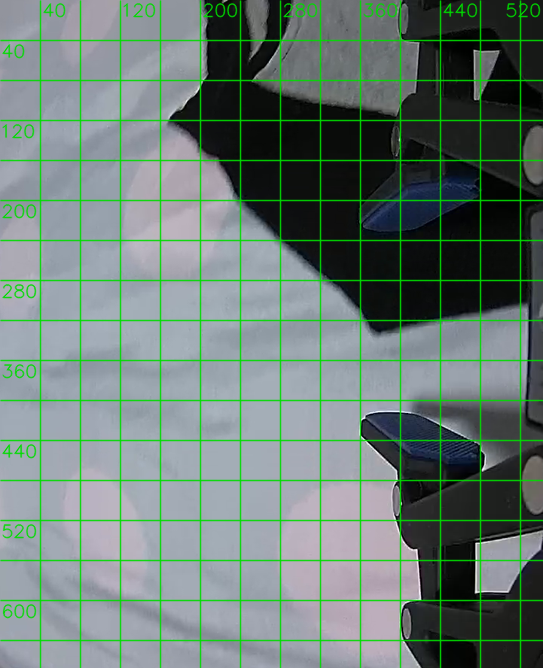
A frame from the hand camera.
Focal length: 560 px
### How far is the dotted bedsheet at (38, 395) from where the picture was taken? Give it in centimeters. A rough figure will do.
About 32 cm

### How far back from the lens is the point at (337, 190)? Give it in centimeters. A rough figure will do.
About 20 cm

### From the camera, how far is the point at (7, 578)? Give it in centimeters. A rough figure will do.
About 35 cm

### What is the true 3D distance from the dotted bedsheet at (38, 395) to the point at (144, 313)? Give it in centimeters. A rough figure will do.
About 11 cm

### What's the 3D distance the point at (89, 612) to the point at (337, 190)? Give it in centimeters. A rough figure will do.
About 26 cm

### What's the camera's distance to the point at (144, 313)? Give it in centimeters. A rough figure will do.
About 27 cm

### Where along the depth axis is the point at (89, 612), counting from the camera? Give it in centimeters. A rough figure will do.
About 29 cm

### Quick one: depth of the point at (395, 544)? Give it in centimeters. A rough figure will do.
About 19 cm

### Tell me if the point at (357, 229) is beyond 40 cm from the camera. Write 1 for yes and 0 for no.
0

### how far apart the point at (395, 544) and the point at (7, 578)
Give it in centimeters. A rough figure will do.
About 30 cm

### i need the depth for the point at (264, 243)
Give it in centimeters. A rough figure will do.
About 23 cm

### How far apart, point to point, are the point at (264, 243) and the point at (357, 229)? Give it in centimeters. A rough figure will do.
About 5 cm

